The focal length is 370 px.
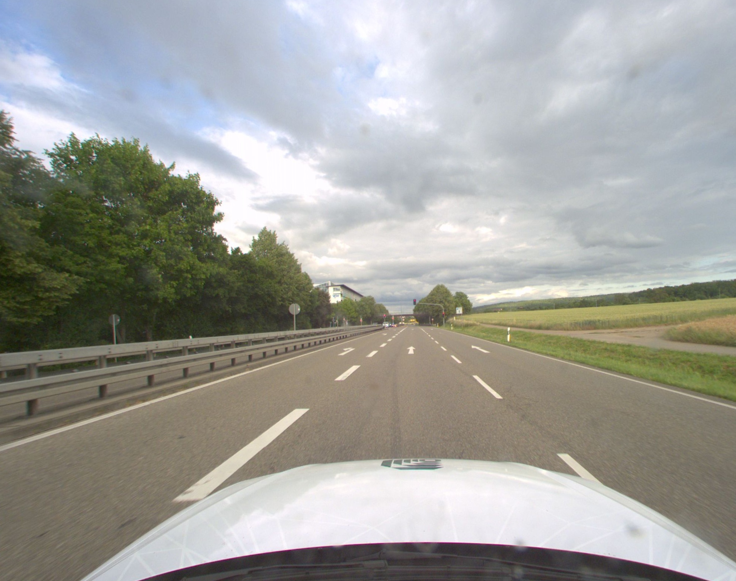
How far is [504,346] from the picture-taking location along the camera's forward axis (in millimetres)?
19451

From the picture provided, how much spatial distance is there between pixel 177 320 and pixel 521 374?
90.1 feet

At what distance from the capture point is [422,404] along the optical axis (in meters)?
6.32

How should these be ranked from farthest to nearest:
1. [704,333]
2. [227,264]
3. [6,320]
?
[227,264], [6,320], [704,333]

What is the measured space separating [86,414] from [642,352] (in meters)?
18.3

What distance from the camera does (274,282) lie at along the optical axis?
46024 mm

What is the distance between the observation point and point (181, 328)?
3033 cm

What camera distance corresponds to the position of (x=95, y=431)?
5684 millimetres

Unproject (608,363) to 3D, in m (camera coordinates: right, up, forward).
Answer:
(7.55, -2.25, 10.56)

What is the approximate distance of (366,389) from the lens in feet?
26.2

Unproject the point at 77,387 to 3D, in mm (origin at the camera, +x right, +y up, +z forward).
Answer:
(-4977, -1690, 6813)

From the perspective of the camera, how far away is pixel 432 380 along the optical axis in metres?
8.89

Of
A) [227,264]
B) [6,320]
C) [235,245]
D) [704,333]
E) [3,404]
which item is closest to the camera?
[3,404]

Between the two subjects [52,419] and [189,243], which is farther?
[189,243]

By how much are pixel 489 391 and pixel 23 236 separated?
1902 cm

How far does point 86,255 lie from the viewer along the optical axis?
21138mm

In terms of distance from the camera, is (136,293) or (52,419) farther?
(136,293)

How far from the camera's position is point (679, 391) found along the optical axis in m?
6.55

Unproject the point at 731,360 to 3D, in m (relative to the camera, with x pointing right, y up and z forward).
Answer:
(11.91, -2.24, 10.63)

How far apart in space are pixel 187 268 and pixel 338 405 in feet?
73.1

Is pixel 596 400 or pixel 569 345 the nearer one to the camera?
pixel 596 400

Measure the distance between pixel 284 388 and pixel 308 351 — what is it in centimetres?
1054

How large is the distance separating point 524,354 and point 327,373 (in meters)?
8.63
